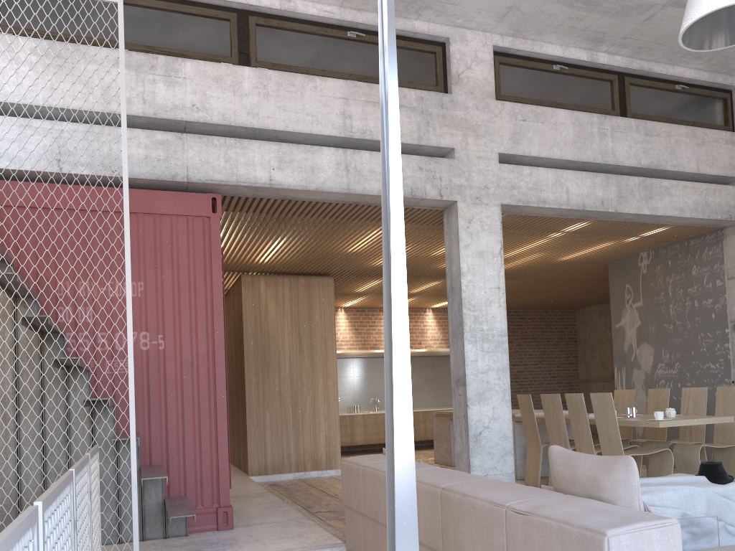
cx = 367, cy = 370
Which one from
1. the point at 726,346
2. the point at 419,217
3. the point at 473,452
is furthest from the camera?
the point at 726,346

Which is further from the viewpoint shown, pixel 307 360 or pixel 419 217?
pixel 307 360

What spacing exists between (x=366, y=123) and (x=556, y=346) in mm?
11358

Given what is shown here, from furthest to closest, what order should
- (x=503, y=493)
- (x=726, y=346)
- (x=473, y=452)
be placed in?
(x=726, y=346), (x=473, y=452), (x=503, y=493)

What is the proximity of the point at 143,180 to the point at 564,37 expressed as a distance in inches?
190

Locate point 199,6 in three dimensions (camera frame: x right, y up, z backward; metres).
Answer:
(-1.57, 3.38, -5.86)

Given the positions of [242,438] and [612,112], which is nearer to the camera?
[612,112]

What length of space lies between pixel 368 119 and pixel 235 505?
433 cm

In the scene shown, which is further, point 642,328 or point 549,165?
point 642,328

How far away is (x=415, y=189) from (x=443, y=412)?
16.7 feet

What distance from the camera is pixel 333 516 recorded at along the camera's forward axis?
661 centimetres

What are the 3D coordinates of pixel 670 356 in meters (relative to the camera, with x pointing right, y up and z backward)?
(4.42, 0.21, -9.18)

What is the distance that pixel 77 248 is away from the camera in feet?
17.8

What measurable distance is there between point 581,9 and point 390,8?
5.37 meters

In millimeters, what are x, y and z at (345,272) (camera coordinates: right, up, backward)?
(-357, 1601, -10276)

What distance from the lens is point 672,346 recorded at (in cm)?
914

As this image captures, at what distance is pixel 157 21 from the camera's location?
18.8 ft

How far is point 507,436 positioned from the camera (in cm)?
664

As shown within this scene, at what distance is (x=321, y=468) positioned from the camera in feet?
32.7

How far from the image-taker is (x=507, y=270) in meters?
10.6

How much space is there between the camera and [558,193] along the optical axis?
23.0 ft

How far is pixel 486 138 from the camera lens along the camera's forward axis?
6.73 metres

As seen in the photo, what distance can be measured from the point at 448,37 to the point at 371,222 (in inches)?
82.0
